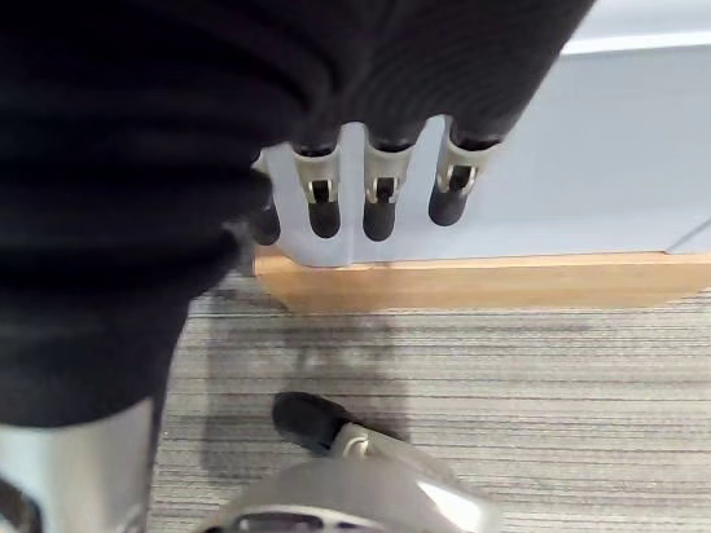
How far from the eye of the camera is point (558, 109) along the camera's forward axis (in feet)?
0.684

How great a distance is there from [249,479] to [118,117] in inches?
23.88

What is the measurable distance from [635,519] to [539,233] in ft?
1.382

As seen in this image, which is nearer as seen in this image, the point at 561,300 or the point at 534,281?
the point at 534,281

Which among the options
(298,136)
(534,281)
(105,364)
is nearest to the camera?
(105,364)

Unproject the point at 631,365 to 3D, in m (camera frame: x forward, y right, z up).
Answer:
(0.600, 0.374, -0.136)

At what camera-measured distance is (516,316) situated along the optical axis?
0.622 metres

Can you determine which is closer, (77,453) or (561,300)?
(77,453)

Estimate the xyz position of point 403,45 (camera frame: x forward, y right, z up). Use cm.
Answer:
(7.2, 0.8, 3.8)

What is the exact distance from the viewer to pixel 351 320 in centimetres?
61.8

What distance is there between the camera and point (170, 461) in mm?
561

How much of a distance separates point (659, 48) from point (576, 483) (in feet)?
1.803

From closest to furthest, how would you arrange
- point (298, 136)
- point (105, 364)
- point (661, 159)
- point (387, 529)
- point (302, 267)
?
point (105, 364) < point (298, 136) < point (387, 529) < point (661, 159) < point (302, 267)

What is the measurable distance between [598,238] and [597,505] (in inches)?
14.32

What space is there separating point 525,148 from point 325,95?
20.0 cm

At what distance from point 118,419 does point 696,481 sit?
0.720 m

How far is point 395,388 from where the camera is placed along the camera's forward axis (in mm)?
587

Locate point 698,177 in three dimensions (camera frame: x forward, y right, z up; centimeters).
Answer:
(30.5, 23.2, 6.0)

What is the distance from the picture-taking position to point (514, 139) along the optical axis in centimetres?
23.2

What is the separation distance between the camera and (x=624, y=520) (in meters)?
0.538

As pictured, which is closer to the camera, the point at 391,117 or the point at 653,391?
the point at 391,117

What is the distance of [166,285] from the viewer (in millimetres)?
58

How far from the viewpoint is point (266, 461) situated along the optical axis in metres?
0.559
